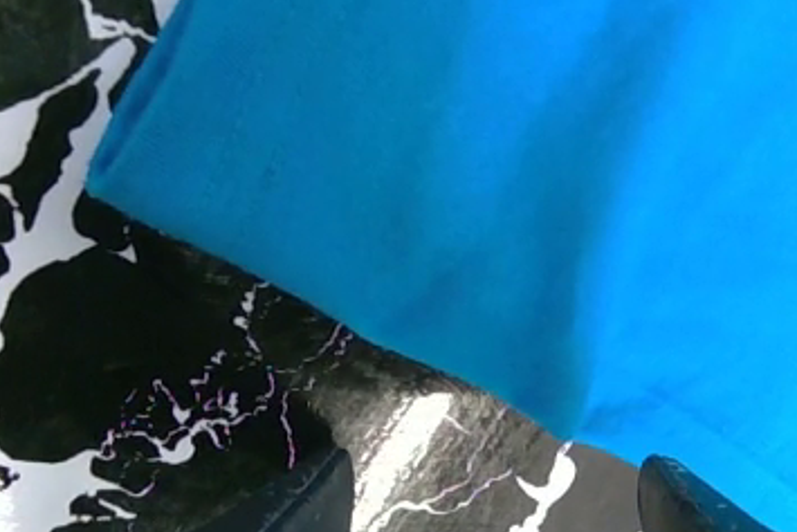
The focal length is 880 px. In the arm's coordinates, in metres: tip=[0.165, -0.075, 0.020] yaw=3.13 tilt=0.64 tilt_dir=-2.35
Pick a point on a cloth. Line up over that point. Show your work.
Cloth: at (775, 151)
Spot straight below the gripper: (453, 436)
Error right in the picture ≈ 0.067 m
Error up in the picture ≈ 0.048 m
Picture right, in the arm's axes = (cos(yaw), sin(yaw)) = (cos(3.13), sin(3.13)) = (-1.000, 0.012)
Picture up, in the arm's axes = (-sin(yaw), cos(yaw)) = (-0.012, -1.000)
Move = error right × picture right + error up × picture up = 0.067 × (-1.000, 0.012) + 0.048 × (-0.012, -1.000) = (-0.068, -0.047) m
Target = tip + move = (0.165, -0.075) + (-0.068, -0.047) = (0.097, -0.122) m
Length of the move = √((-0.068)² + (-0.047)²) = 0.083 m
Already lined up (within 0.02 m)? 0.083 ≥ 0.02, so no
